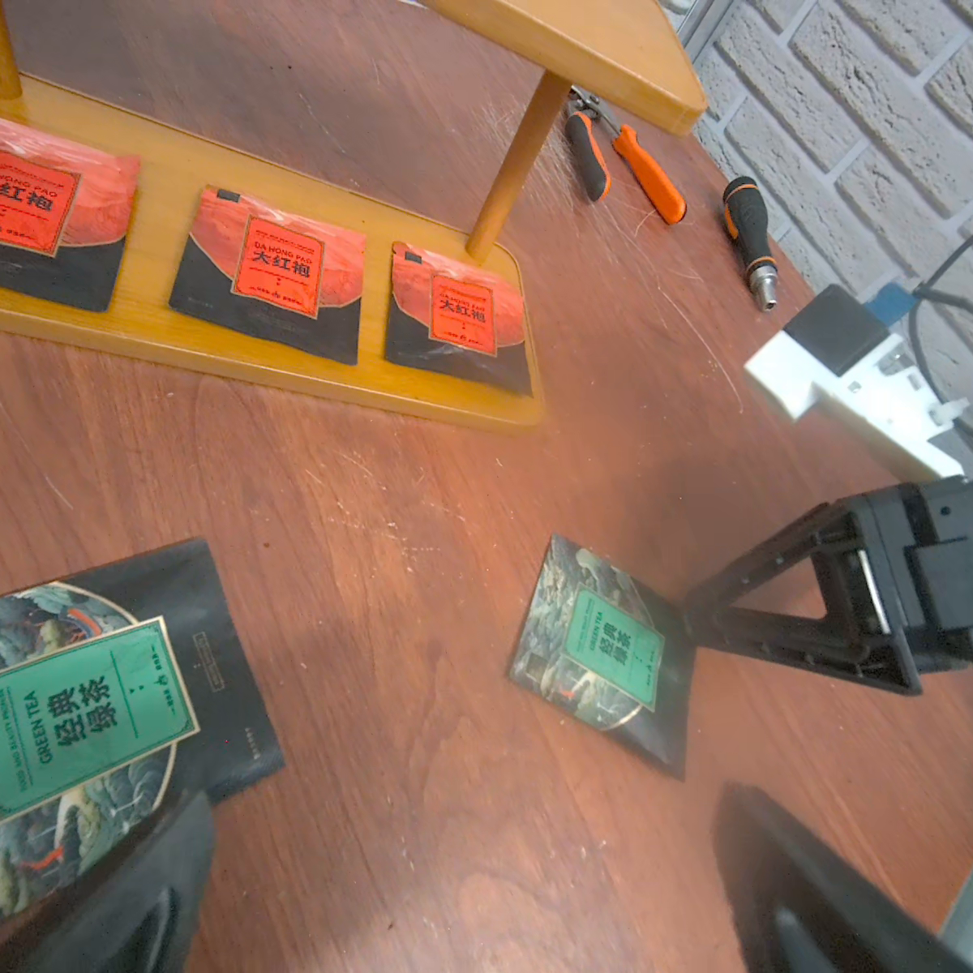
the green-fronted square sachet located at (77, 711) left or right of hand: left
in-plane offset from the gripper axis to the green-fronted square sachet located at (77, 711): 11.5 cm to the left, 3.6 cm down
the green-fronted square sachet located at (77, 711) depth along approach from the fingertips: 5.5 cm
